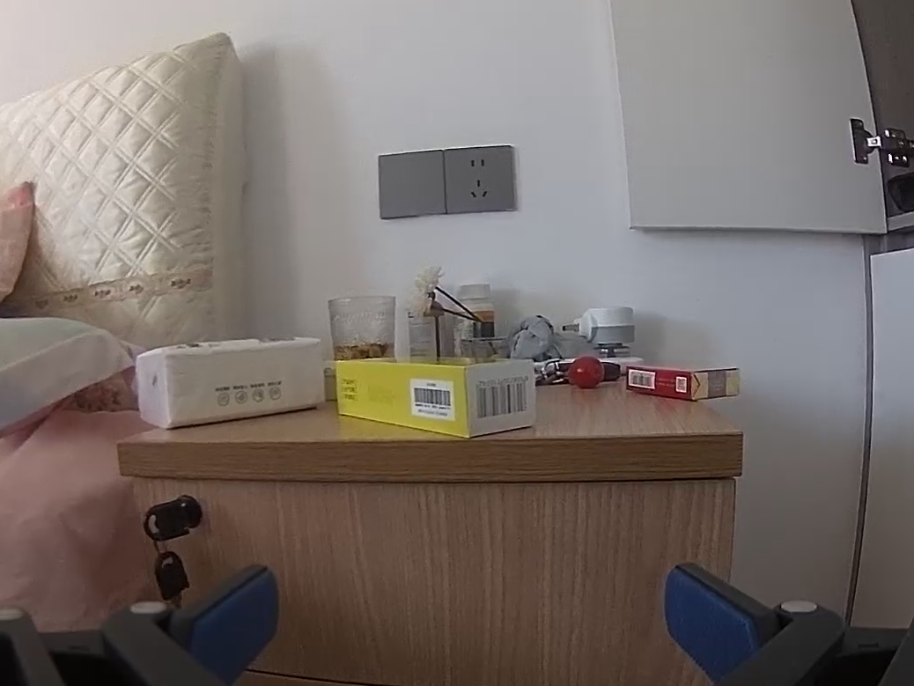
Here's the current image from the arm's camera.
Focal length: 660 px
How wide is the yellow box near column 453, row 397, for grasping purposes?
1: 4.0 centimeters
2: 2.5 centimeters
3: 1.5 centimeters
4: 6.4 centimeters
1
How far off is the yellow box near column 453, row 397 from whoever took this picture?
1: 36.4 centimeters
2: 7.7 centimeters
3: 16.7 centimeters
1
